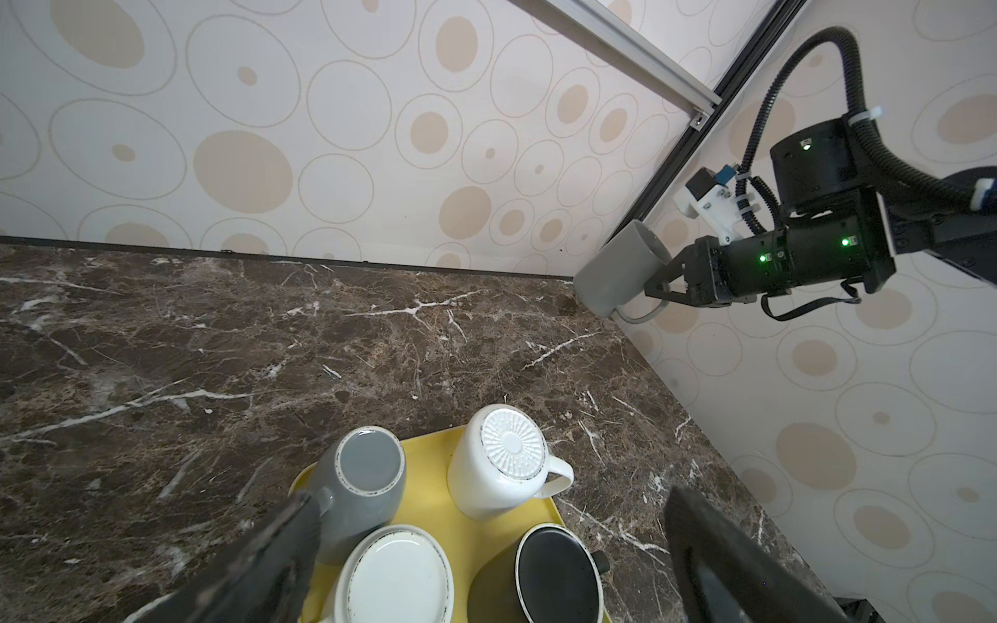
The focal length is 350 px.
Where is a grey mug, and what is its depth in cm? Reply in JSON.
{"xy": [354, 485], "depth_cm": 25.0}
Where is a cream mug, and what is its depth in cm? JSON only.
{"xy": [503, 461], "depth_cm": 33.1}
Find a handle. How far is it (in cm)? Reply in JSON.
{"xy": [558, 465], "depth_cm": 36.3}
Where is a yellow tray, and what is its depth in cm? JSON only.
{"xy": [472, 541], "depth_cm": 35.6}
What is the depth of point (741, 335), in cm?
68.4
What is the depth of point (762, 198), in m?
0.377
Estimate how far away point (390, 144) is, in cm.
50.6
